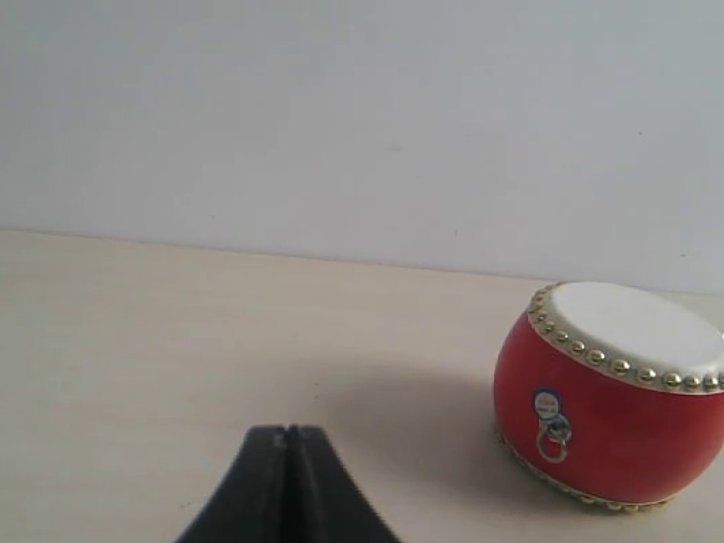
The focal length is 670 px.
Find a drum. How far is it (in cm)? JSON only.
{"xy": [610, 370], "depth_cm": 37.6}
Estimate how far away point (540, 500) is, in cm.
41.9
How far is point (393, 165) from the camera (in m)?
0.664
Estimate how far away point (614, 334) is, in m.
0.394
